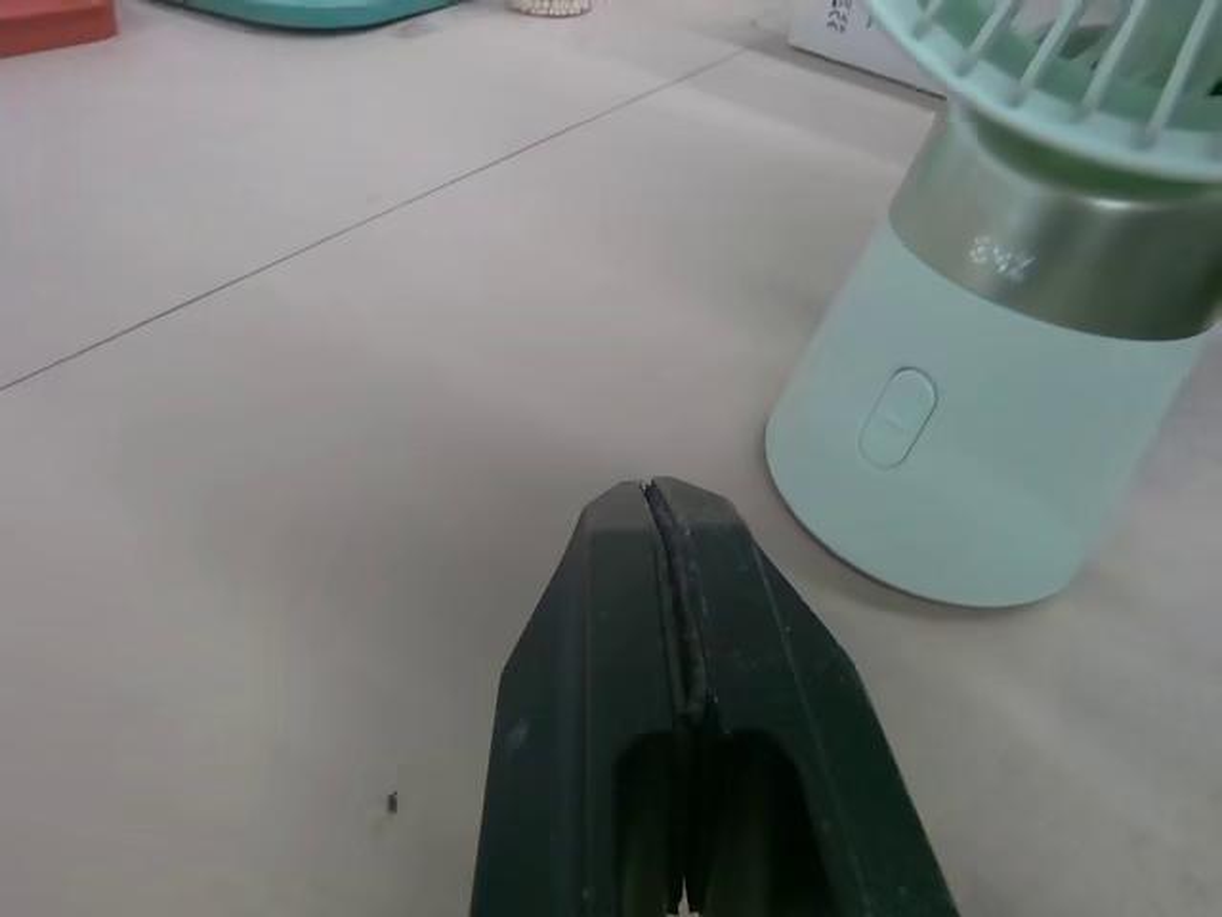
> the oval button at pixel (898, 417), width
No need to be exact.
1 cm.
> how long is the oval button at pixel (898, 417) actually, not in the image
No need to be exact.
2 cm.
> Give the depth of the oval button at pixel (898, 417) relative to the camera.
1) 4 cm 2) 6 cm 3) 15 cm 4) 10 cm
3
